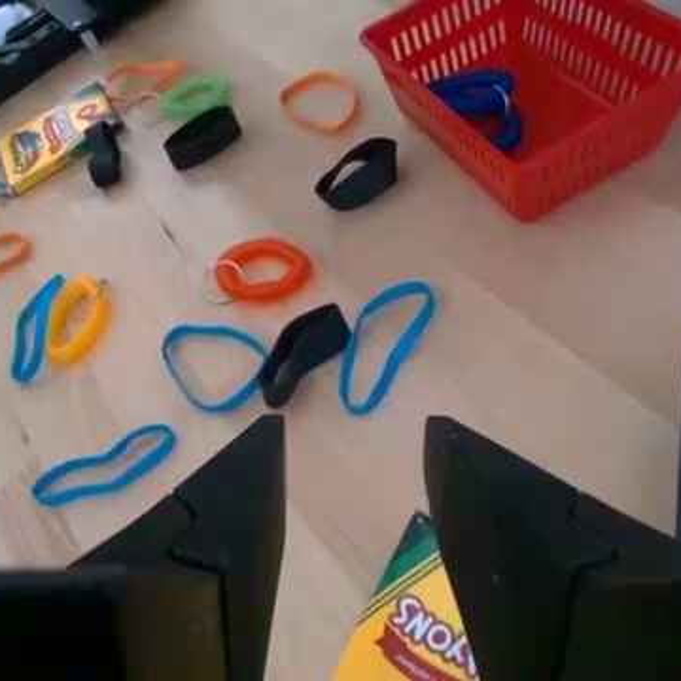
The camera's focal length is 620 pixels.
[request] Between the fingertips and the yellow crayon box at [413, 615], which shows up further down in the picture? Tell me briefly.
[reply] In the picture, the yellow crayon box at [413, 615] appears further down.
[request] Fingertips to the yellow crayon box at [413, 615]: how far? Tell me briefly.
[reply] The gap is 15.1 cm.
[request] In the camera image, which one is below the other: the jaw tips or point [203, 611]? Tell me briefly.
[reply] In the camera image, point [203, 611] is below the jaw tips.
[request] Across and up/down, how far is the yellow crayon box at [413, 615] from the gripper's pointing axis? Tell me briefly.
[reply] Go 3.0 cm right and 12.3 cm down.
